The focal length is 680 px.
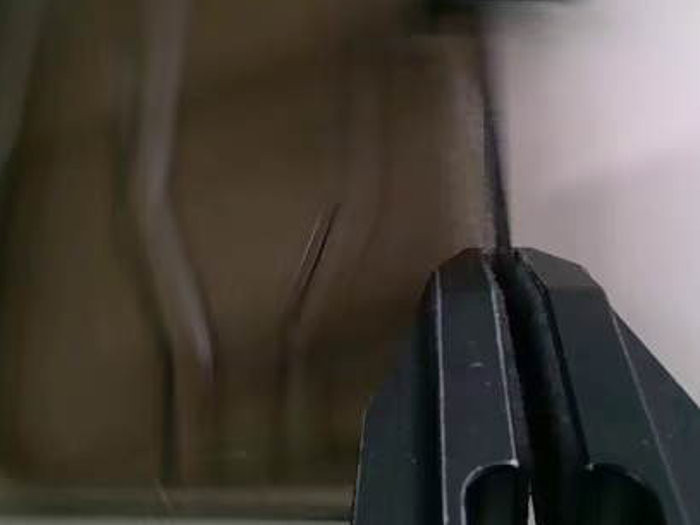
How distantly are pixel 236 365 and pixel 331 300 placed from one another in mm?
16

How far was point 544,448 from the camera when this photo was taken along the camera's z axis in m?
0.07

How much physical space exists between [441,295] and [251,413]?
0.118ft

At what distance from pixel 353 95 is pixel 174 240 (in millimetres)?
36

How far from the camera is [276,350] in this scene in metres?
0.10

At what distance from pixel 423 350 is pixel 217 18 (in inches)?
2.86

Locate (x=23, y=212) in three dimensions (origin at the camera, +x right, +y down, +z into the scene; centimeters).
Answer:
(-5.0, -0.8, 10.8)

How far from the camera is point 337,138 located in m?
0.11

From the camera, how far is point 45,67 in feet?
0.37

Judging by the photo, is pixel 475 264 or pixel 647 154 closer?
pixel 475 264

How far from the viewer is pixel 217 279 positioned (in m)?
0.10

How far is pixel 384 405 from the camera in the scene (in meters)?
0.07

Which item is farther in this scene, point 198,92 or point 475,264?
point 198,92

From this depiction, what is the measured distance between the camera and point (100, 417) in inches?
3.96

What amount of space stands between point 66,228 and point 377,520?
73mm

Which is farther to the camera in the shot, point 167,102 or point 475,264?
point 167,102

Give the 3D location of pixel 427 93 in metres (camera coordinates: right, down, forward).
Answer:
(0.013, -0.028, 0.110)

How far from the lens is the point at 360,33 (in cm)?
11.2

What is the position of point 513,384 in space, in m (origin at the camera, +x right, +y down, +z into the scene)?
(0.016, 0.012, 0.066)

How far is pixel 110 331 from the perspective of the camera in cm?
10.4

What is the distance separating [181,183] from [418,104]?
0.04 metres
